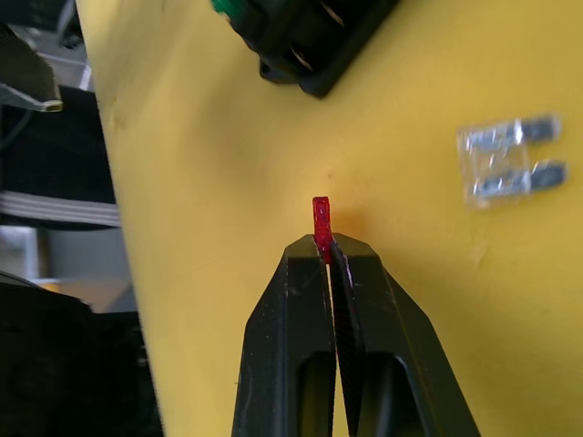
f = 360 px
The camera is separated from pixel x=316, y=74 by 4.5 in.
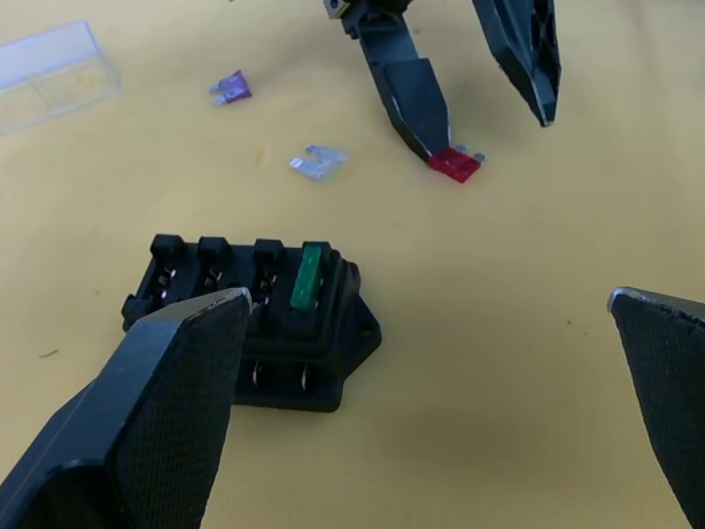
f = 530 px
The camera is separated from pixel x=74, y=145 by 10.1 in.
